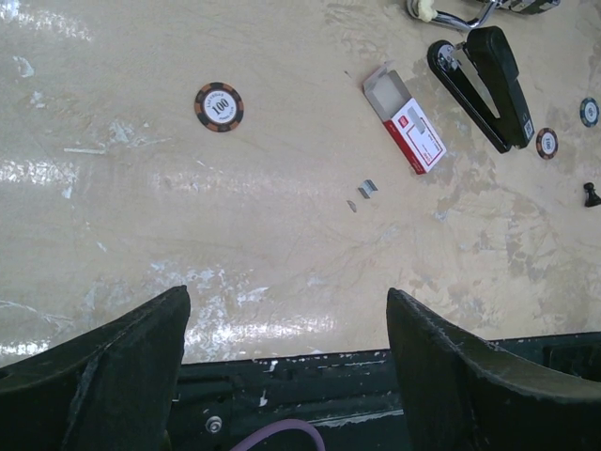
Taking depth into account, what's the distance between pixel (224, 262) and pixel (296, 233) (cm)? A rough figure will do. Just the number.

7

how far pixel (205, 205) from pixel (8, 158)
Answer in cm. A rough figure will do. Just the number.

13

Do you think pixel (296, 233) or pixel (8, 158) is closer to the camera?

pixel (8, 158)

